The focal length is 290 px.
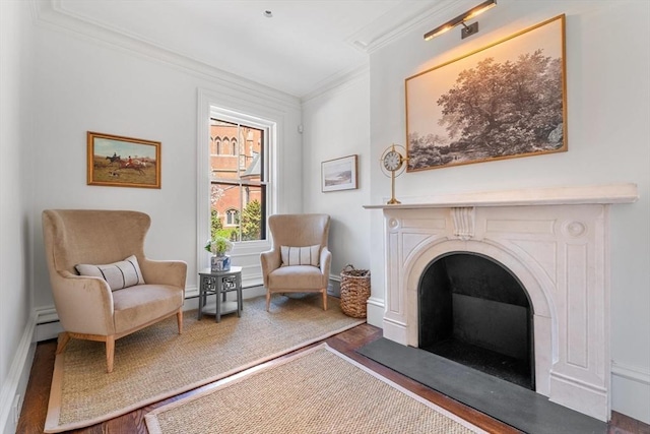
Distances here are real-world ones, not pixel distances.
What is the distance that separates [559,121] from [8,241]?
10.8 feet

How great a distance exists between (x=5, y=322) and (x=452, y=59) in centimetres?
329

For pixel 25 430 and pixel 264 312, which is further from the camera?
pixel 264 312

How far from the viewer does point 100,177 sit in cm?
278

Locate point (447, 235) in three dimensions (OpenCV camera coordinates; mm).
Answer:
(902, 135, 2125)

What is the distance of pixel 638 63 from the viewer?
155 cm

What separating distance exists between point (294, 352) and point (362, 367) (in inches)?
21.9

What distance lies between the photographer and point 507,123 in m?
1.98

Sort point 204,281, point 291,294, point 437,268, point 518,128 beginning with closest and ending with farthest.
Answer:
1. point 518,128
2. point 437,268
3. point 204,281
4. point 291,294

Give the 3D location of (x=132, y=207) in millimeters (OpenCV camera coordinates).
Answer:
(-1978, -94, 2963)

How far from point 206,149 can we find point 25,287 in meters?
2.04

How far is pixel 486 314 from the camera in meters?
2.26

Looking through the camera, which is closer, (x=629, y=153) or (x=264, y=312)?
(x=629, y=153)

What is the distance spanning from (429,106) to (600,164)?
1197 millimetres

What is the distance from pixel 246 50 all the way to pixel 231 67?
0.46m

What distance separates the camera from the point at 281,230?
3.69 metres

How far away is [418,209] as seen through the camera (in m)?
2.29

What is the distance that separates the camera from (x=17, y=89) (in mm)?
1828

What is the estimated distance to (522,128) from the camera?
191 cm

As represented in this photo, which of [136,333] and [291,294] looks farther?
[291,294]

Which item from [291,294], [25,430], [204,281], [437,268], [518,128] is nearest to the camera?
[25,430]

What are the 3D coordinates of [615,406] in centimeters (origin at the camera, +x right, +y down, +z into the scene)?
(159, 103, 158)

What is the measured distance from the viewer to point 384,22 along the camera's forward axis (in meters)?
2.55
